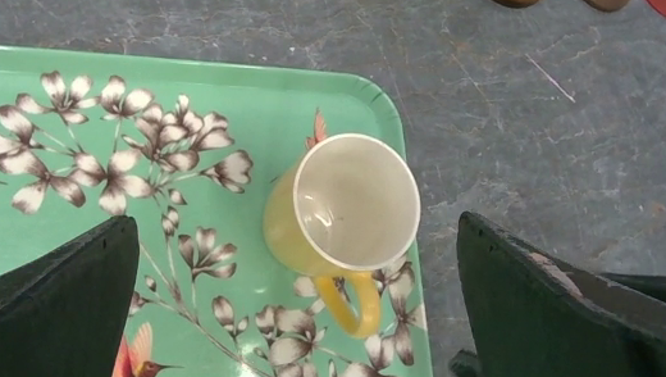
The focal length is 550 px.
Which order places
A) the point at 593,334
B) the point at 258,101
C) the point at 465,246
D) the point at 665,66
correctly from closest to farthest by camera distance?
the point at 593,334 → the point at 465,246 → the point at 258,101 → the point at 665,66

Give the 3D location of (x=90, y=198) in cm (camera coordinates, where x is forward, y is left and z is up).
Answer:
(36.0, 16.2, -0.6)

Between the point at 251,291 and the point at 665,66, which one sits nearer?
the point at 251,291

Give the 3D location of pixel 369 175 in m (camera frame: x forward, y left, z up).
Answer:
(0.362, -0.023, 0.009)

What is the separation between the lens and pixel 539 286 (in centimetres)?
10.0

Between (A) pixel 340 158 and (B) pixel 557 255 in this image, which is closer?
(A) pixel 340 158

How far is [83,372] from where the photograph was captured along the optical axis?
11.0 cm

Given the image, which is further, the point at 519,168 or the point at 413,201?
the point at 519,168

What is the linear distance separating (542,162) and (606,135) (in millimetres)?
94

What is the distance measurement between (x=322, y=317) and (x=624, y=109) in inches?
15.70

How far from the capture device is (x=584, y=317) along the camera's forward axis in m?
0.086

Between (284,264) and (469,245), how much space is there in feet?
0.828

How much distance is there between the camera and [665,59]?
63.0 cm

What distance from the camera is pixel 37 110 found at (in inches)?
14.14

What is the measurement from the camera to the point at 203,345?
36.7cm

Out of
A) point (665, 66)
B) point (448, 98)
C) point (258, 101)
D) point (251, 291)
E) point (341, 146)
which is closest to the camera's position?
point (341, 146)

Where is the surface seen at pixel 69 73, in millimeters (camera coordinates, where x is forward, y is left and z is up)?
(373, 184, 80)

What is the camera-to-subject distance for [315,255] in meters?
0.314

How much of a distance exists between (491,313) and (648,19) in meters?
0.644

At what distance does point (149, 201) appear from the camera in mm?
374

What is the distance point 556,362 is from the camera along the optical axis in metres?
0.095

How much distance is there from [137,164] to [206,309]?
110mm

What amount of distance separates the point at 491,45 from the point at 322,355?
1.086ft
